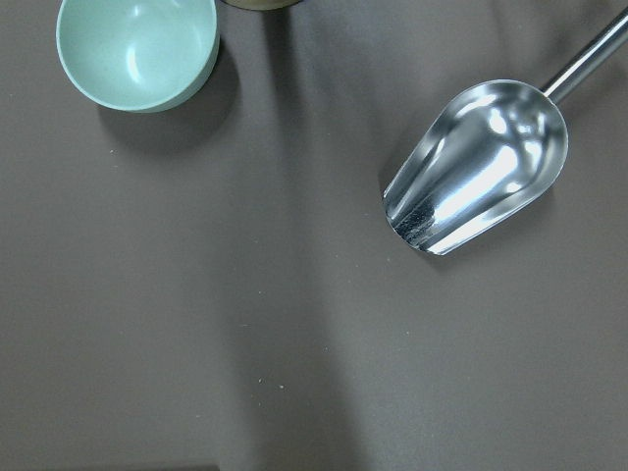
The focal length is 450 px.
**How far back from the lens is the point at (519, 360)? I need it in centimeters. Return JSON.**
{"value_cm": 36.7}

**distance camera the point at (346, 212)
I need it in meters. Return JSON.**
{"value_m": 0.388}

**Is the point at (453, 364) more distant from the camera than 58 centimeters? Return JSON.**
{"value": false}

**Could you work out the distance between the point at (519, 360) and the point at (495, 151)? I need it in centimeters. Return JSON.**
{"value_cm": 16.9}

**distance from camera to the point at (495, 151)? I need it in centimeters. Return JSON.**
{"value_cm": 35.4}

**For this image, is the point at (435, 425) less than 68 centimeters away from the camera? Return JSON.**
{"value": true}

